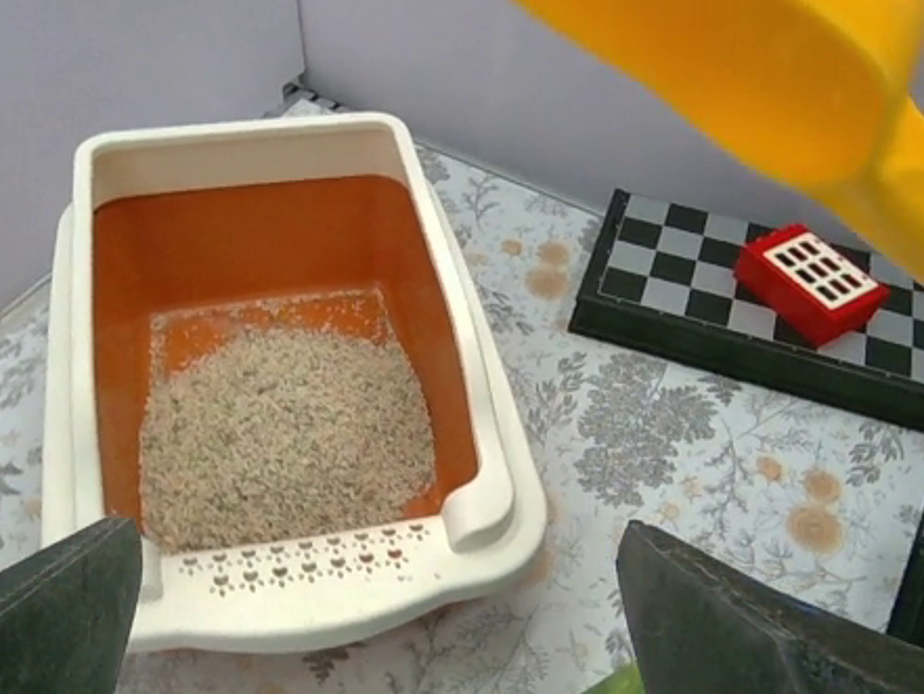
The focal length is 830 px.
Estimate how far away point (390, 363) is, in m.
0.670
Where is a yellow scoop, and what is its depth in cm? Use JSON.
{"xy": [778, 40], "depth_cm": 15.6}
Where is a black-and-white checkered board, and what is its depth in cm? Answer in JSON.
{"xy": [663, 296], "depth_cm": 68.1}
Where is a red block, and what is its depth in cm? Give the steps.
Pixel: (793, 271)
Edges: (759, 240), (862, 326)
Apparent span = √((862 − 759)² + (326 − 240)²) = 134 px
True span ≈ 10.6 cm
Depth = focal length × true span / apparent span = 830 × 10.6 / 134 = 65.7 cm
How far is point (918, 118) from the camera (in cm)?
18.0
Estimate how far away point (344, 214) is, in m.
0.671
